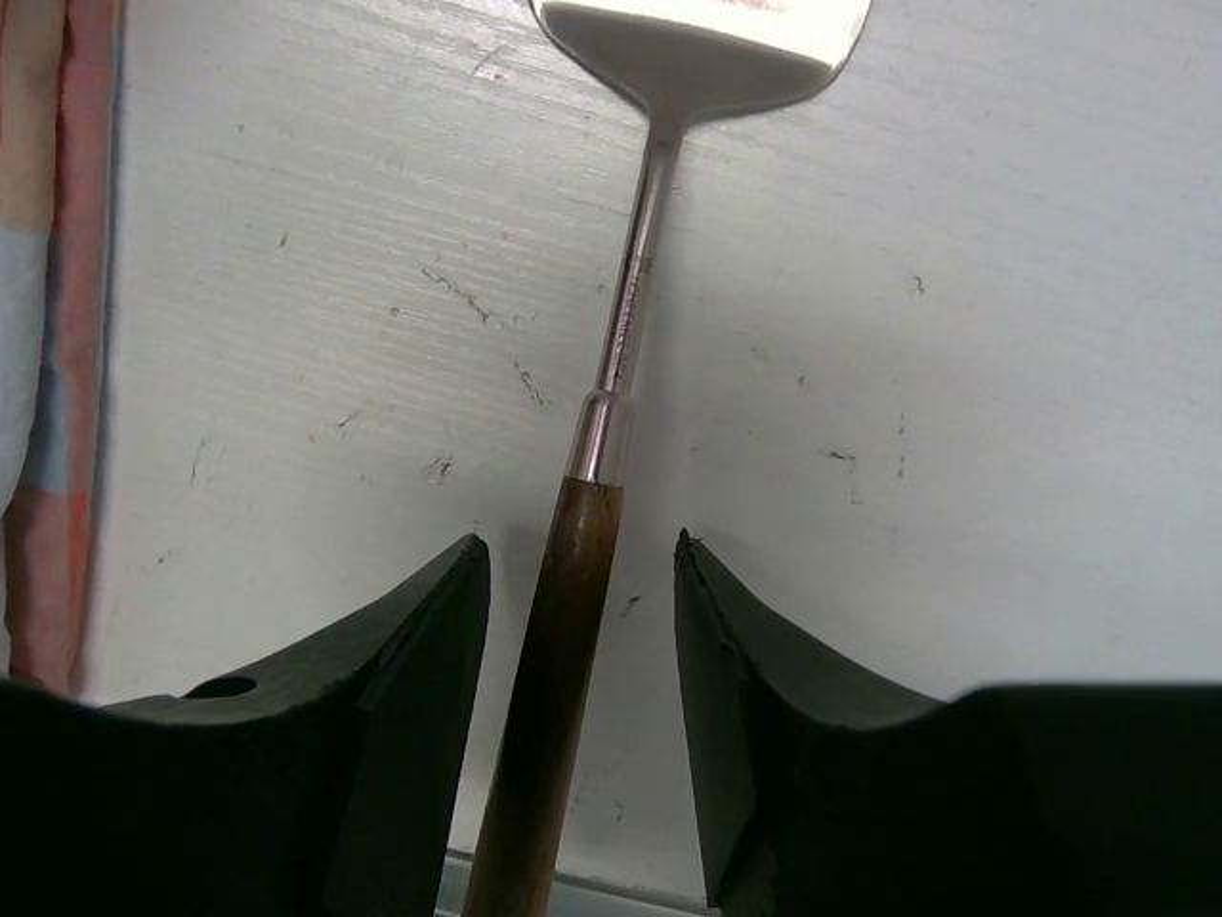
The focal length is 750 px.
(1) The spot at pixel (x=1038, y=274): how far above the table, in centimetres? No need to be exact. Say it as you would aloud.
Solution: Zero centimetres.
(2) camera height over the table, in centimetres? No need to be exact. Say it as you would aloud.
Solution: Fifteen centimetres.
